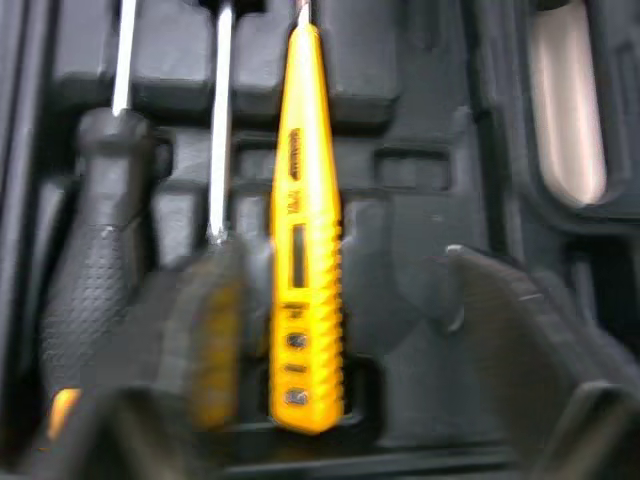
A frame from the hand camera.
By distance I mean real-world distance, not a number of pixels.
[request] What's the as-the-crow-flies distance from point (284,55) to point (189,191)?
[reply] 48 millimetres
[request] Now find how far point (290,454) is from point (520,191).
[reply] 92 millimetres
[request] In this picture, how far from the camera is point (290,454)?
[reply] 94 millimetres
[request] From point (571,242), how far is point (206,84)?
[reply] 113 millimetres
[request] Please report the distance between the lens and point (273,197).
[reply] 109 millimetres
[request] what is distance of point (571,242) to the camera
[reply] 111 millimetres
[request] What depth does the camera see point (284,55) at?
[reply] 114 millimetres
